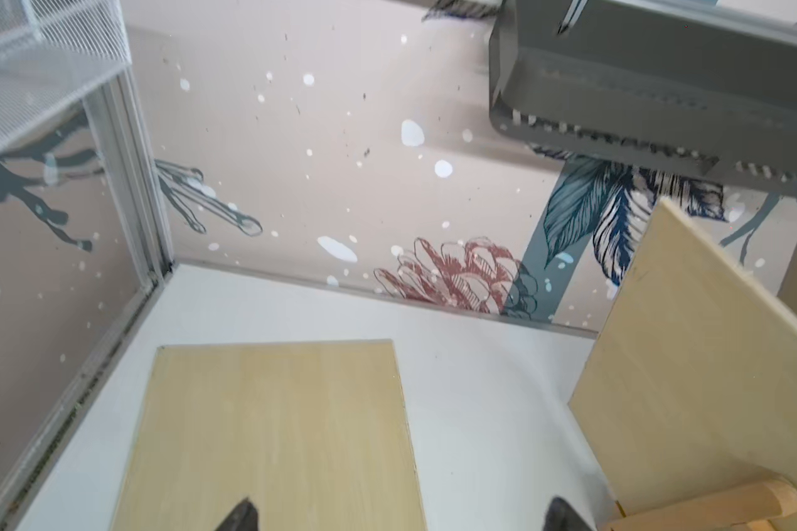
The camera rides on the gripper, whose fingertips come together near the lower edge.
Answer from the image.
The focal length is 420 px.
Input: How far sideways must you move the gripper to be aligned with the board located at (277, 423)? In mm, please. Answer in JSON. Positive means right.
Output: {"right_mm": -139}
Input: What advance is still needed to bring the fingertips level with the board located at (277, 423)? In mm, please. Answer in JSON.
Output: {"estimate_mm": 304}
